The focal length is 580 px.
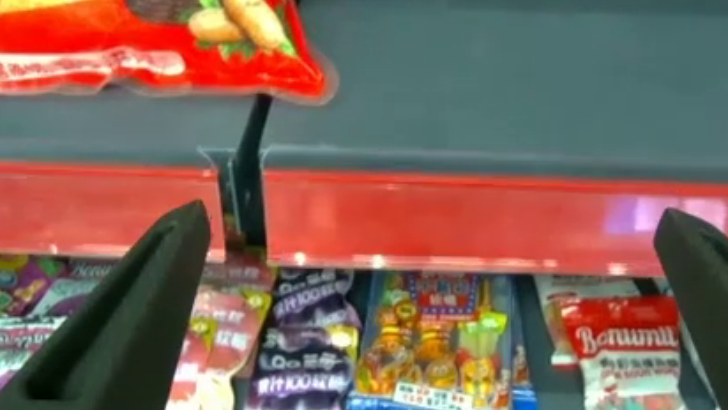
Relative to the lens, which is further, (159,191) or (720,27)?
(720,27)

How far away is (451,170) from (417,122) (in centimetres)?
2.7

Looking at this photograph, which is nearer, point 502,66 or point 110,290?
point 110,290

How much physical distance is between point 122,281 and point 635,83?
23.3 centimetres

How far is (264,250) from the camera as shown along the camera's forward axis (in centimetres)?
25.0

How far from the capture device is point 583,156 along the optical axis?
223 millimetres

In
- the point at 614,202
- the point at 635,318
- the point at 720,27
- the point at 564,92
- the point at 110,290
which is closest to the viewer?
the point at 110,290

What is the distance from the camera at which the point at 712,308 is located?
0.329ft

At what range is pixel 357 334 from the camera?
1.815 ft

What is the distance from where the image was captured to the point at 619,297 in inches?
22.00

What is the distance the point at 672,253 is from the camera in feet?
0.387

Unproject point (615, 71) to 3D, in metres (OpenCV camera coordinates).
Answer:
(0.114, -0.060, 0.262)

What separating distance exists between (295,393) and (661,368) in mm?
336

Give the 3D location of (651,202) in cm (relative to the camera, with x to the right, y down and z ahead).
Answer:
(11.1, -0.1, 21.9)

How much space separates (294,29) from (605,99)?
0.139 meters

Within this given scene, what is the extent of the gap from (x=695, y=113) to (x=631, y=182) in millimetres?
51

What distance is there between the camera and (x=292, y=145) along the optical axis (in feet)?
0.770

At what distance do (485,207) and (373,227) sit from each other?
0.044 metres

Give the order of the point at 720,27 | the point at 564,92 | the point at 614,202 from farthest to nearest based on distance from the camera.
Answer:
1. the point at 720,27
2. the point at 564,92
3. the point at 614,202

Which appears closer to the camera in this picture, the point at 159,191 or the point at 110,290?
the point at 110,290

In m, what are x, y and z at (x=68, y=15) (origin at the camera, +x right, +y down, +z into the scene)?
(-0.125, -0.080, 0.261)

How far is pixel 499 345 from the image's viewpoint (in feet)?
1.726

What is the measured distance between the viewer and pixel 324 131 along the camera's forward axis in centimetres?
24.0
